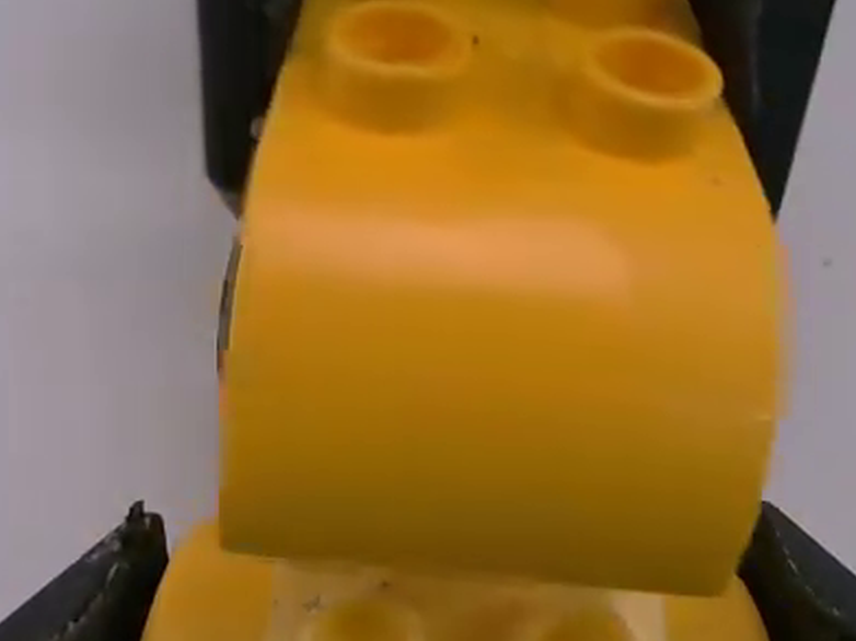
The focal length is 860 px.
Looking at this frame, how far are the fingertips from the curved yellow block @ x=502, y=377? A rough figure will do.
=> My estimate: 5cm.
